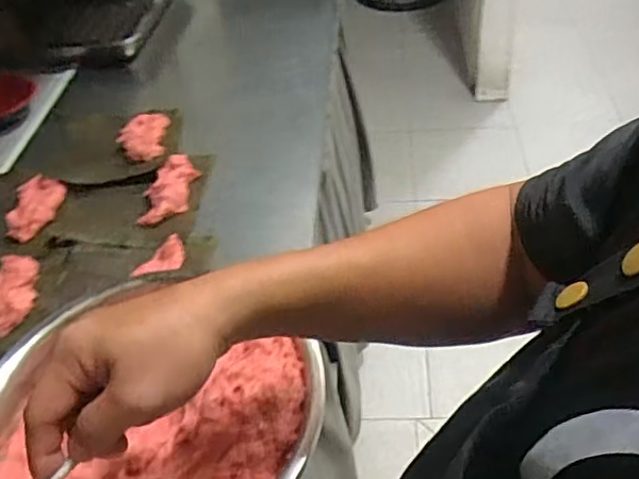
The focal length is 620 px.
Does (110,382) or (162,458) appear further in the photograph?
(162,458)

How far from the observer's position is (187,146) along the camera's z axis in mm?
1047

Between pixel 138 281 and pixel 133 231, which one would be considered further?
pixel 133 231

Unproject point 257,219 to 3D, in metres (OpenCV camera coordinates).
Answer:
(-0.090, -0.029, 0.909)

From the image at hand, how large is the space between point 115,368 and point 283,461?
0.601ft

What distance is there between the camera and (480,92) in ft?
7.83

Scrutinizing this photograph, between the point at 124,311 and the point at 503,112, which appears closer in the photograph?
the point at 124,311

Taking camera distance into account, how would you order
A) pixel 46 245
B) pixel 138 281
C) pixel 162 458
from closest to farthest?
pixel 162 458
pixel 138 281
pixel 46 245

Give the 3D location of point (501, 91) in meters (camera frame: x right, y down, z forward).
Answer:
(0.725, -0.594, 2.438)

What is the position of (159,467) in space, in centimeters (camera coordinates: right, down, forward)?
(-12.4, 17.8, 49.3)

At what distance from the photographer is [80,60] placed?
1259mm

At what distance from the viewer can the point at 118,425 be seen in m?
0.35

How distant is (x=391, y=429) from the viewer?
1498 mm

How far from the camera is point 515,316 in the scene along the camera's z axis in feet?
1.39

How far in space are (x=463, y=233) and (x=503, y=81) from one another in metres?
2.25

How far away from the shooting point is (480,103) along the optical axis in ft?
7.81

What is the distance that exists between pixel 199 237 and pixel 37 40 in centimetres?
98.7

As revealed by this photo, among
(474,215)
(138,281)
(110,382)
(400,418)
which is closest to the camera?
(110,382)

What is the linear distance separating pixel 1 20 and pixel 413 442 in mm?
1366

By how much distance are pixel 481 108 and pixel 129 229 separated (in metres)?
1.86

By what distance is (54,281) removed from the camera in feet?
2.68

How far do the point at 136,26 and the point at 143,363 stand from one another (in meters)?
1.33

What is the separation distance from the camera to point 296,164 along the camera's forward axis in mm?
1016
